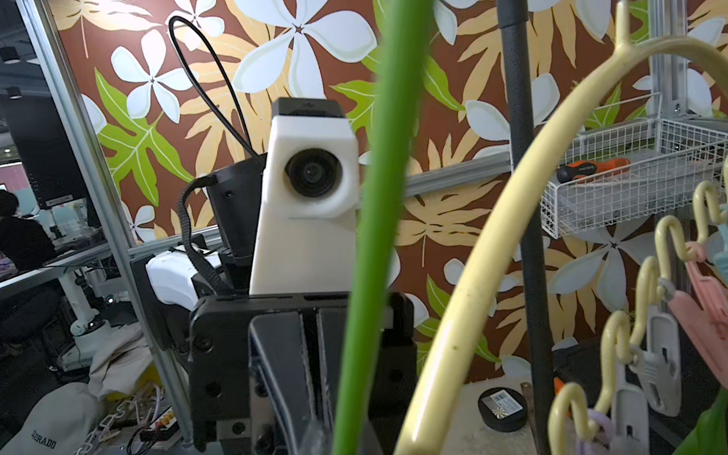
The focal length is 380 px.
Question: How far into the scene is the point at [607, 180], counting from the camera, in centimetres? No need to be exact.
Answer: ~61 cm

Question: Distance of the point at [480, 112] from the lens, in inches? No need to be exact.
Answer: ~28 in

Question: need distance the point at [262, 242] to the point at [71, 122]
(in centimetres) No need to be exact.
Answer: ~69 cm

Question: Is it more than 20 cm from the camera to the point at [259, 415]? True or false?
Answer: False

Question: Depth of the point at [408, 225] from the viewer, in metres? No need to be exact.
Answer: ~0.75 m

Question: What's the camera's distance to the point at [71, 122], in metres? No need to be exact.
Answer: ~0.63 m

